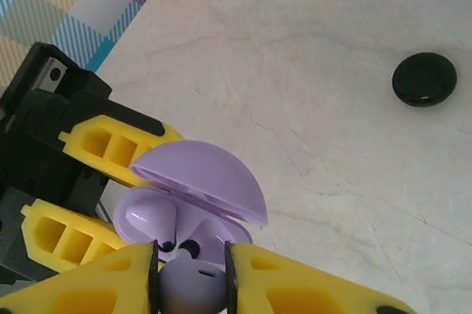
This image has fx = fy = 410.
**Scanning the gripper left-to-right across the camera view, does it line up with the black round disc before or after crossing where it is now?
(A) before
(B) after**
(B) after

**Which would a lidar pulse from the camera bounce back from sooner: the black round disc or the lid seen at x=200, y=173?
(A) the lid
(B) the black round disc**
(A) the lid

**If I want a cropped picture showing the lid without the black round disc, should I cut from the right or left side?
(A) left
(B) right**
(B) right

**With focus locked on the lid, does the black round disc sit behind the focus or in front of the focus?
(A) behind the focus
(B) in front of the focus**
(A) behind the focus

